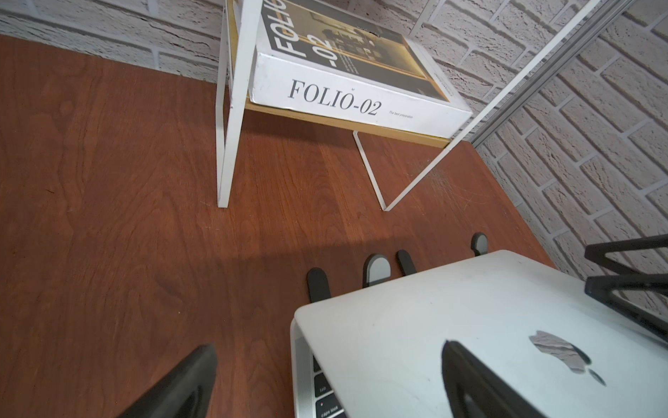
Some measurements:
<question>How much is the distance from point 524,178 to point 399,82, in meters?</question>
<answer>0.660 meters</answer>
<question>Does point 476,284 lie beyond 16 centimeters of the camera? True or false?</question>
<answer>true</answer>
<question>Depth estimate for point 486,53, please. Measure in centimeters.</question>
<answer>59.0 centimeters</answer>
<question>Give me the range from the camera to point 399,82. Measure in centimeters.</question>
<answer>26.5 centimeters</answer>
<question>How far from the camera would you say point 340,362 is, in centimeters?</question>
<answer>13.2 centimeters</answer>
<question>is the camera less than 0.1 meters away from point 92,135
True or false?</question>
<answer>false</answer>
